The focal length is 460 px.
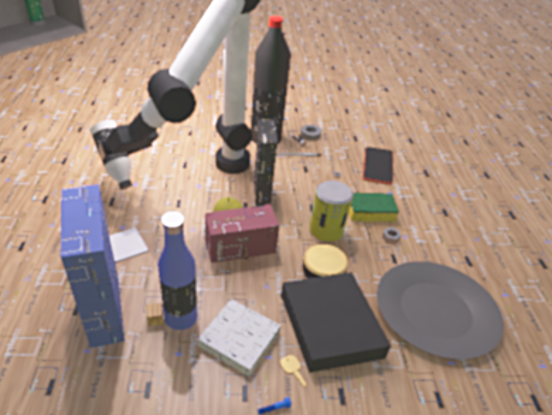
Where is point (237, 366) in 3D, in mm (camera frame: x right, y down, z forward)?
(-64, 255, 728)

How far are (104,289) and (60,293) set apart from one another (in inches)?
8.43

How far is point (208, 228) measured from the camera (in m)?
0.871

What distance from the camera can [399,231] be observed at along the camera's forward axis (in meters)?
1.032

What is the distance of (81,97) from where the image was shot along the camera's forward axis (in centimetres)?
137.9

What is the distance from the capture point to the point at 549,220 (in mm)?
1107

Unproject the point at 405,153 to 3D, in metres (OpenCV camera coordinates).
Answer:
(0.337, -0.139, 1.274)

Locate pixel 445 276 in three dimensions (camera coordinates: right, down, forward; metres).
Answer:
(0.323, 0.136, 0.924)

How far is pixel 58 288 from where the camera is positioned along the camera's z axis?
0.822 m

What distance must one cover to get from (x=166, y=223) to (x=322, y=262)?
35.2 cm

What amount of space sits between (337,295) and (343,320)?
0.180ft

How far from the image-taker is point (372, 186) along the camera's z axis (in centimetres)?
115.1

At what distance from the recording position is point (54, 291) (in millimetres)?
816

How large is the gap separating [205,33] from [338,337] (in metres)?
0.572

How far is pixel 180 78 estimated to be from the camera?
2.597 ft

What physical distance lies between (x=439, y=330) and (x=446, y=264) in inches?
7.03

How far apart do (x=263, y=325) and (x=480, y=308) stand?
1.318 ft

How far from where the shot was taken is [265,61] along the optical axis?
1.105 metres
